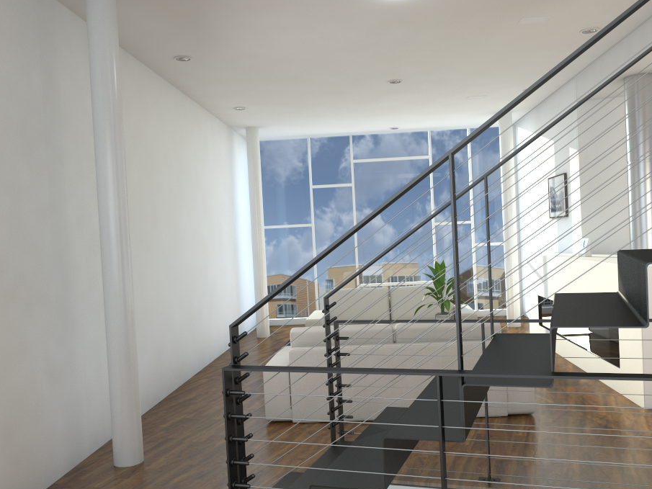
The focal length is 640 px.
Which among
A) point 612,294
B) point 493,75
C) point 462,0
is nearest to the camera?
point 612,294

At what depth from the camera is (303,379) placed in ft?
12.5

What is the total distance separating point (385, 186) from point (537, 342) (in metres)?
5.92

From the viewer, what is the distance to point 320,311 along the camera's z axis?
660cm

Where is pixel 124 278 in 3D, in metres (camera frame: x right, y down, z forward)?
(-1.01, 0.17, 3.24)

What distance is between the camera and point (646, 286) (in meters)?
1.64

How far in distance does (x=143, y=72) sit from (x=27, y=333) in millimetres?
2332

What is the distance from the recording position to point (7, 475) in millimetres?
2696

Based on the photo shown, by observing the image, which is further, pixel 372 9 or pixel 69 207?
pixel 372 9

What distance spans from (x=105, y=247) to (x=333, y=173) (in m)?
5.28

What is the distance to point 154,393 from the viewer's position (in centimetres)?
445

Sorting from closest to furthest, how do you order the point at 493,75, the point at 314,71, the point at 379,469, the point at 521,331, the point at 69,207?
1. the point at 379,469
2. the point at 69,207
3. the point at 314,71
4. the point at 493,75
5. the point at 521,331

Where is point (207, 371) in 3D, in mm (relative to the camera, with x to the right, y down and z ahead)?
(-1025, 1101, 5518)

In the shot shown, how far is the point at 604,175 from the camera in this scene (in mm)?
5571

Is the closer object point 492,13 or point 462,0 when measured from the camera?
point 462,0

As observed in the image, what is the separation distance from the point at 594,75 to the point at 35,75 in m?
4.15

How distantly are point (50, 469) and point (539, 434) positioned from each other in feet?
8.08

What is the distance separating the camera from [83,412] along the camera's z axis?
3.40 metres

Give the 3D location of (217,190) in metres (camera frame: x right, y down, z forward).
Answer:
(-1.11, -0.55, 6.54)

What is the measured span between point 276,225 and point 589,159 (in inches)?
160

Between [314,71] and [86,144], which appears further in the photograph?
[314,71]

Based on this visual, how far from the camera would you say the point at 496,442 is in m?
3.27

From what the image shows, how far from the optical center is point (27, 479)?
9.33ft
